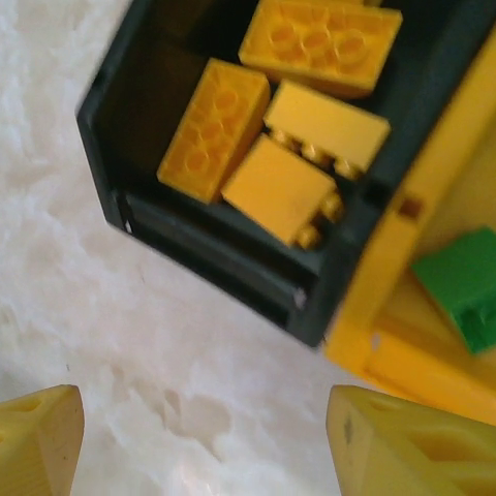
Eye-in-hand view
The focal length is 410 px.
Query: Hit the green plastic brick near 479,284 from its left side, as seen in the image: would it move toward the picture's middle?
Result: No.
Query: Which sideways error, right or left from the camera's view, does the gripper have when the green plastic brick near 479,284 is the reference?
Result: Left.
